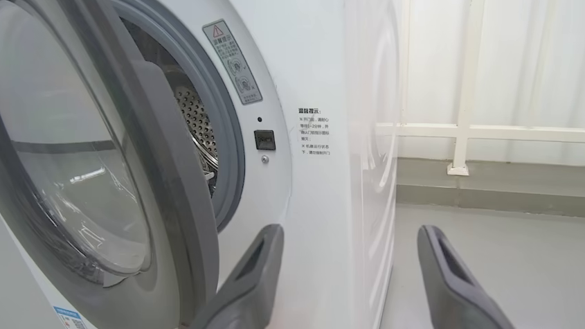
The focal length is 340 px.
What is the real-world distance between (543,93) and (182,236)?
1.245m

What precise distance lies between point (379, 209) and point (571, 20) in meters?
0.953

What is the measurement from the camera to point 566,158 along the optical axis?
1112 millimetres

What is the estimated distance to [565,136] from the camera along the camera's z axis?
1019 millimetres

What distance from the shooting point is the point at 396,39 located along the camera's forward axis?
59.3cm

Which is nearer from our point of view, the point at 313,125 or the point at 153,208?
the point at 153,208

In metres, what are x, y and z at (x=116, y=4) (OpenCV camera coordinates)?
(-0.175, -0.159, 0.383)

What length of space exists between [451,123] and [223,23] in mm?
1166

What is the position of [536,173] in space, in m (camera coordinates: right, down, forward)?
(0.861, 0.024, 1.101)

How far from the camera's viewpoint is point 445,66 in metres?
1.256

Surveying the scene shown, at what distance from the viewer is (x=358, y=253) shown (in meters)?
0.398

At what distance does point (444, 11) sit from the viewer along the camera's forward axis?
3.980 feet

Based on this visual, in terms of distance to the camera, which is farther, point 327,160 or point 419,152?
point 419,152

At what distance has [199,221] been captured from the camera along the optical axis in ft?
0.821

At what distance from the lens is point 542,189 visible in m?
0.994

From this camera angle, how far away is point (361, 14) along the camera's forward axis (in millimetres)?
345

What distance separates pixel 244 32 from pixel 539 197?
105.9cm

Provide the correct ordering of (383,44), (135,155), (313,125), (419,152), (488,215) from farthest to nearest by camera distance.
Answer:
(419,152) > (488,215) > (383,44) > (313,125) > (135,155)

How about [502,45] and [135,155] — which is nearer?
[135,155]

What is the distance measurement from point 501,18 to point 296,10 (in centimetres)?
107.2

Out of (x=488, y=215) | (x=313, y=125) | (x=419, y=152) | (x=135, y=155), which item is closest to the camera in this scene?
(x=135, y=155)

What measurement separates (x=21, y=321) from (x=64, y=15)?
3.132 feet

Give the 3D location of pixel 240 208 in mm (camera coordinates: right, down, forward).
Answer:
(-64, 54, 431)
